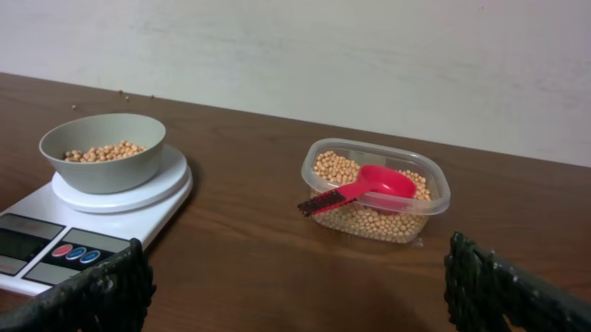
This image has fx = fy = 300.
> For the next grasp on the red scoop at (380, 180), shift left or shift right?
right
> How close are the fingertips to the bowl at (109, 176), distance-wise?
26.8 cm
> Relative to the TCP, is the scale at (66, 227) off to the right?
no
